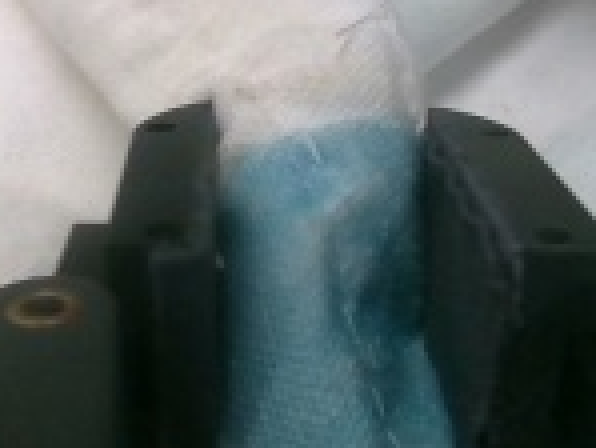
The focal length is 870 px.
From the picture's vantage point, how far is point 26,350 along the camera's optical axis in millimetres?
71

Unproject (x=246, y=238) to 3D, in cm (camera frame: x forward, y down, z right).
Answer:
(10.1, 0.2, -0.6)

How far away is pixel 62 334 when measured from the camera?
7.3 centimetres

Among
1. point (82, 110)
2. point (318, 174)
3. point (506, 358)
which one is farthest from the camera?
point (82, 110)

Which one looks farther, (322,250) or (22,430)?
(322,250)

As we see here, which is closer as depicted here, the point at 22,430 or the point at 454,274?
the point at 22,430

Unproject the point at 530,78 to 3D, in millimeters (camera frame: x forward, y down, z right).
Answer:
(188, -31, 49)

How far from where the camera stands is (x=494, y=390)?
0.09m

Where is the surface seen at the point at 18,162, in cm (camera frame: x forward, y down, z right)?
(13.3, -1.0, -4.3)

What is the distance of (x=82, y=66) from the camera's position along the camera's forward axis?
136 mm

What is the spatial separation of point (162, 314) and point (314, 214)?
2.6 cm

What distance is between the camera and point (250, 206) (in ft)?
0.34

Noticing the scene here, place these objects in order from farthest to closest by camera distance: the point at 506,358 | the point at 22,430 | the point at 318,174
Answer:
the point at 318,174 → the point at 506,358 → the point at 22,430

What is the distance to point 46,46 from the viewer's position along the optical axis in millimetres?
146

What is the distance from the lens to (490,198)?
0.09 m

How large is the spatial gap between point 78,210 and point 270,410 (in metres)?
0.05

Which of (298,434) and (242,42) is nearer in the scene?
(298,434)

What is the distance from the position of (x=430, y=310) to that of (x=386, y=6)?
4.4cm

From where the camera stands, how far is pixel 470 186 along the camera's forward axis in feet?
0.31

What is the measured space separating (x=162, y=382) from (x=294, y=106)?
0.04 metres

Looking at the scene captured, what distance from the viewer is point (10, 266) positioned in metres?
0.12

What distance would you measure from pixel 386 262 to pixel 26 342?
4.8 centimetres
